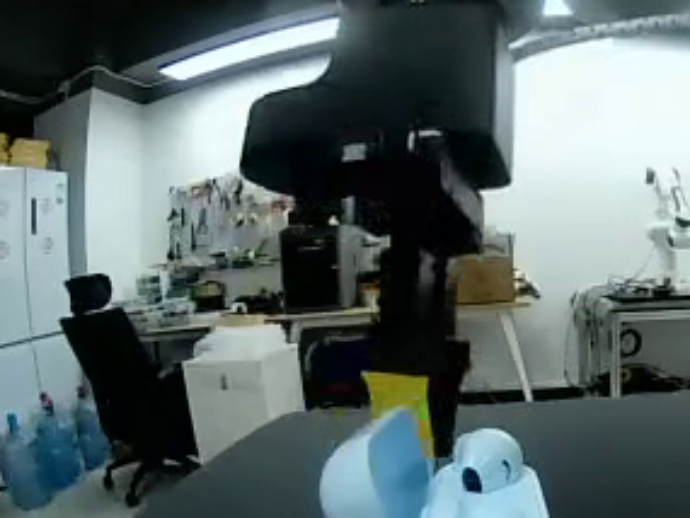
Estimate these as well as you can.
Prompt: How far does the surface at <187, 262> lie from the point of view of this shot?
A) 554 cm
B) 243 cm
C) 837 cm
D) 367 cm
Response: D

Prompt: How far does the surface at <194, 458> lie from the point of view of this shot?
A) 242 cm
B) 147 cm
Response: A

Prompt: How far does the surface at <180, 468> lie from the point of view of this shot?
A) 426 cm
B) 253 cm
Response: B

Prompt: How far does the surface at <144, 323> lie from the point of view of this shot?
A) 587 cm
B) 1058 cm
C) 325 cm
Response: C

